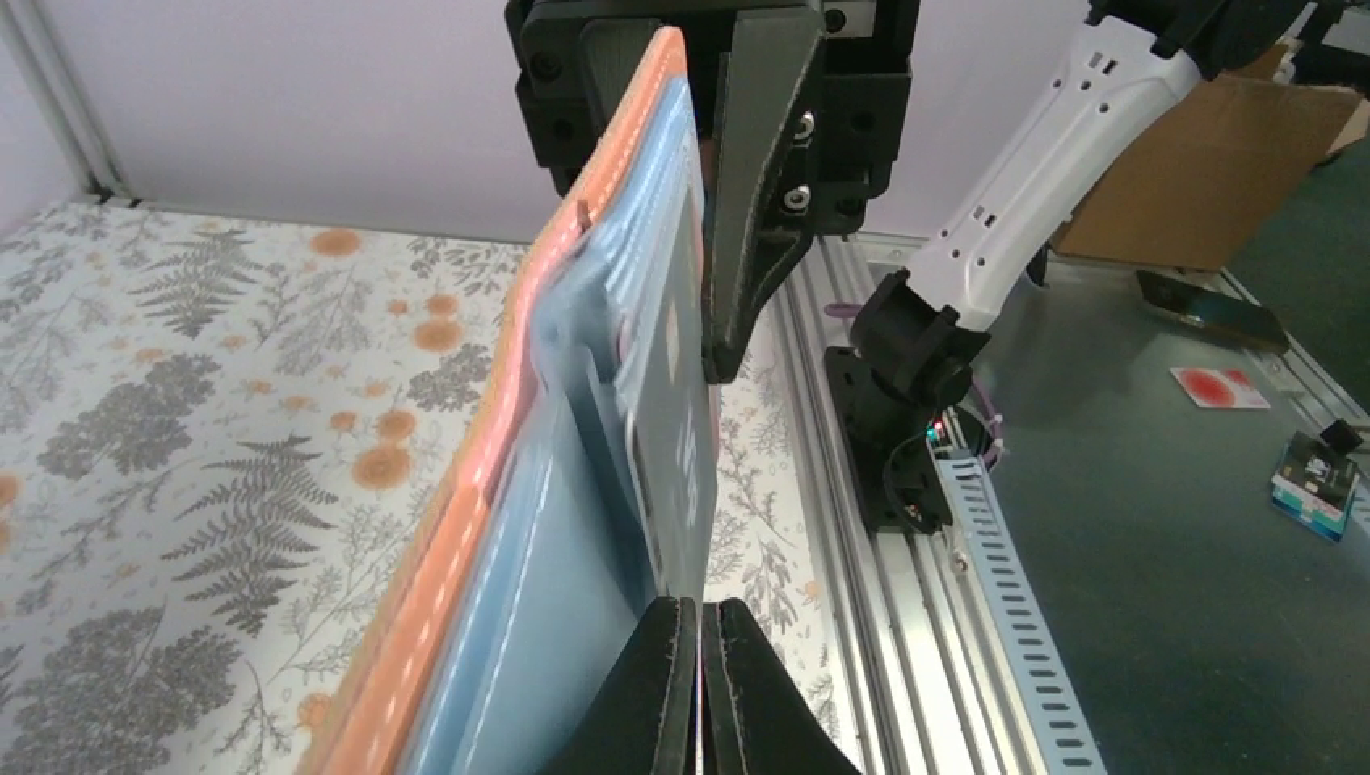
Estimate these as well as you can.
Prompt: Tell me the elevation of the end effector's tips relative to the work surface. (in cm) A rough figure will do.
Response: 34

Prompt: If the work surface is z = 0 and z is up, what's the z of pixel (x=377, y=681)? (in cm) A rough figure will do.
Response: 38

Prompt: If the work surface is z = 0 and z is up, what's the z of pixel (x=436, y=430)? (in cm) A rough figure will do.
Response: 0

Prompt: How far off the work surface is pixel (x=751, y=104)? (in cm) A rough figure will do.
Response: 37

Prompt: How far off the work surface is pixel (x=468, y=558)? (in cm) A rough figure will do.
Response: 38

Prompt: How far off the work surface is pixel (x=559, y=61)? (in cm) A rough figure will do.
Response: 36

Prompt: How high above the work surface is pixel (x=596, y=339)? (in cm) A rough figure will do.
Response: 38

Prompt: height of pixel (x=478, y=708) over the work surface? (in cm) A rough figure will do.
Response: 37

